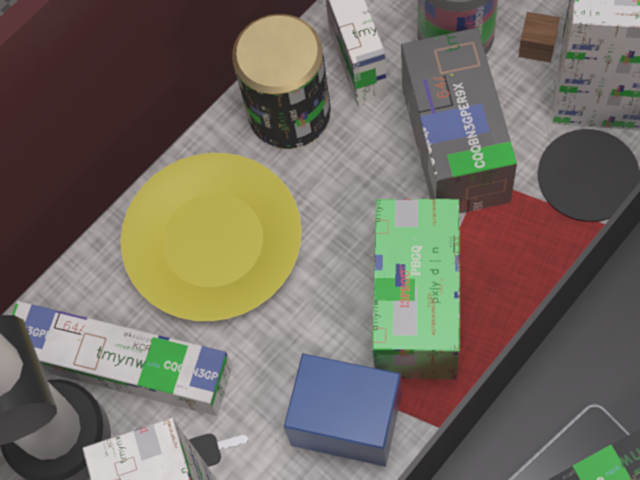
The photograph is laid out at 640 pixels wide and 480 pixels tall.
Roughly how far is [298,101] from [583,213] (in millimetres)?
258

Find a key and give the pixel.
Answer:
(214,447)

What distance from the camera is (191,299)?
3.514 ft

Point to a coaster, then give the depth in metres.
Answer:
(587, 174), 1.095 metres

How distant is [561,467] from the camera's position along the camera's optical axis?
1.00m

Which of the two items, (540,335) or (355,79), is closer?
(540,335)

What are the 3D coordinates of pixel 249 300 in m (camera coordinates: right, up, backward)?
(-0.059, -0.050, -1.064)

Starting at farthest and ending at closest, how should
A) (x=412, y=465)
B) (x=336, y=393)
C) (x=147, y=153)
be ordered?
1. (x=147, y=153)
2. (x=336, y=393)
3. (x=412, y=465)

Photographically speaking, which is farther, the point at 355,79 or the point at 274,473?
the point at 355,79

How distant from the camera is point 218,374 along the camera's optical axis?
1013 mm

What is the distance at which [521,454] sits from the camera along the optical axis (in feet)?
3.31

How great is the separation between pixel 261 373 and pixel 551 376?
0.772 ft

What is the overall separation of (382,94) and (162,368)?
316 millimetres

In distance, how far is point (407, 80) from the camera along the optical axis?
1081 millimetres

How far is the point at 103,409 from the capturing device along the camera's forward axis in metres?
1.04

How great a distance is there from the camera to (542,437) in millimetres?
1014

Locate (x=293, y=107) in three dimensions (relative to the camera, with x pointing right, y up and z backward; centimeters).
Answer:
(-2.2, 10.9, -105.7)

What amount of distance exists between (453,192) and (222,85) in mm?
390

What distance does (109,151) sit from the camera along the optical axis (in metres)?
1.25
